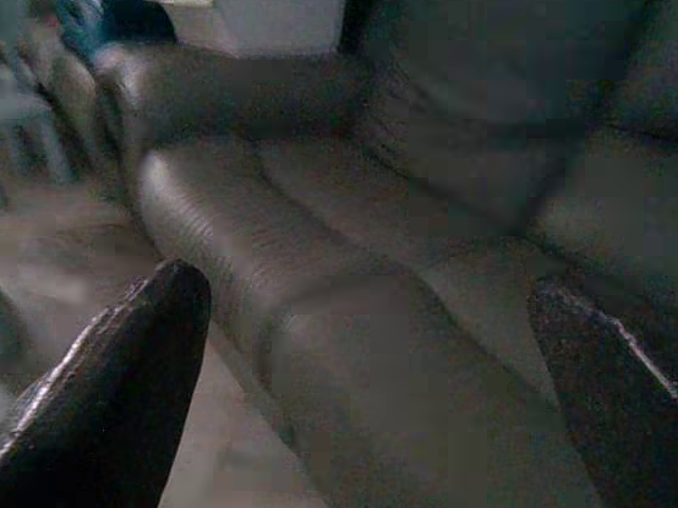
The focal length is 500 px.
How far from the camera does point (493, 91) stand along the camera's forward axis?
38.28 inches

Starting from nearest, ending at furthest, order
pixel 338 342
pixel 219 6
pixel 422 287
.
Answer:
pixel 338 342 < pixel 422 287 < pixel 219 6

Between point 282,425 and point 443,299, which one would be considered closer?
point 443,299

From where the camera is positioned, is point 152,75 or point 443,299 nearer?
point 443,299

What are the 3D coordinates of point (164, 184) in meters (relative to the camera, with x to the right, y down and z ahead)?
(-0.332, -0.133, 0.947)

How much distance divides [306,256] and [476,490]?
0.397 meters

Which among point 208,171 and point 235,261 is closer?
point 235,261

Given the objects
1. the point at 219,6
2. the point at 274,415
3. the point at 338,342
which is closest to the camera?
the point at 338,342

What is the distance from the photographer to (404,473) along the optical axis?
51.2 centimetres

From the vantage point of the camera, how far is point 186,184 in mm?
918

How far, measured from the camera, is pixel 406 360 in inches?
23.60

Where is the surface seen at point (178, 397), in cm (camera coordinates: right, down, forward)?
(-2.7, 2.4, 8.2)

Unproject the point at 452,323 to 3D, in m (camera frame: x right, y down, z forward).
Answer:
(0.154, 0.095, 0.683)

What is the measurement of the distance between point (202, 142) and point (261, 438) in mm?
606

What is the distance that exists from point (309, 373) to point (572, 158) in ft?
2.126

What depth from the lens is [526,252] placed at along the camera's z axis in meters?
0.893

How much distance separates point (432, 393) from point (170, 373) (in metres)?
0.520

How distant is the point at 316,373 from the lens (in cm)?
62.2

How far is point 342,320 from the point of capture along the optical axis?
25.78 inches

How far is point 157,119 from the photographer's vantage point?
0.995 meters

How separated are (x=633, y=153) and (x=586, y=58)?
0.187 metres

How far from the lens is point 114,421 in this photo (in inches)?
2.47
